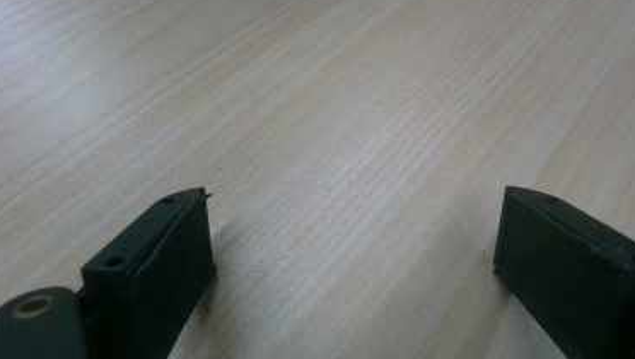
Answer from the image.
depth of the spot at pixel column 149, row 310 Approx. 6.5 cm.
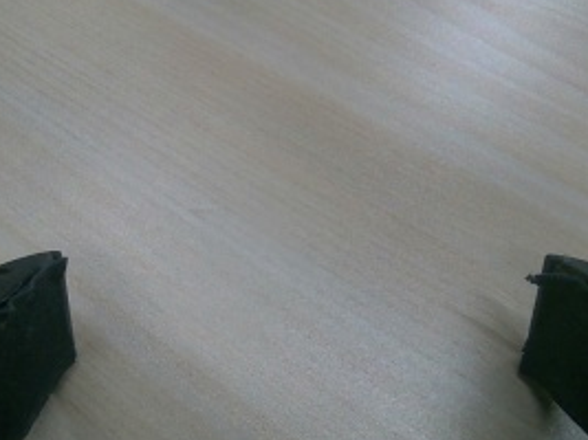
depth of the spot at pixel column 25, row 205 Approx. 11.0 cm.
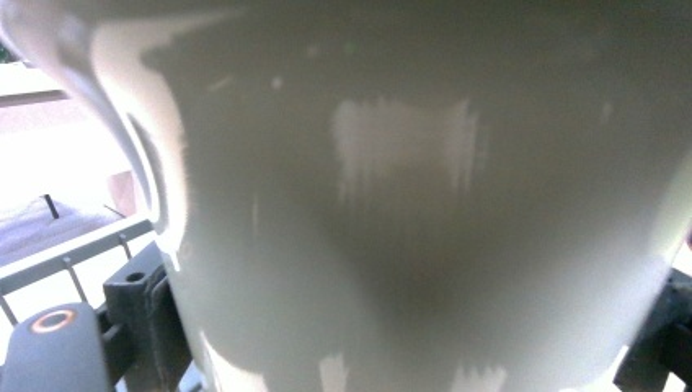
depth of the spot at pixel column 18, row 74 Approx. 117.1 cm.
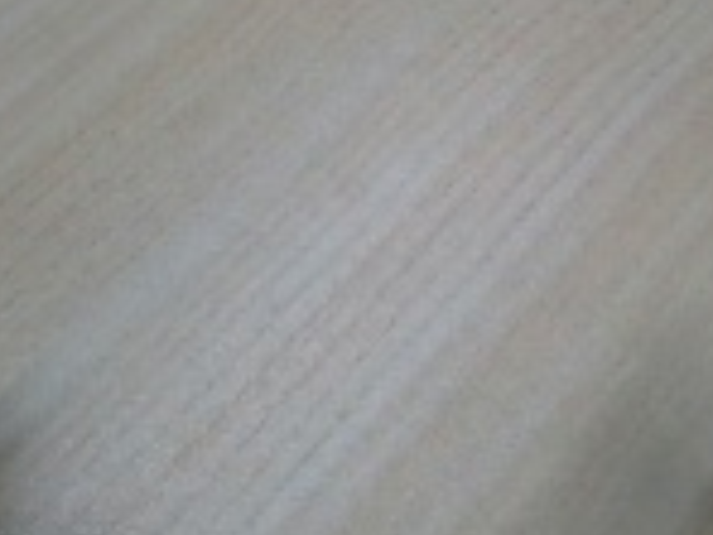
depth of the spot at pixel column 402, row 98 Approx. 13.1 cm.
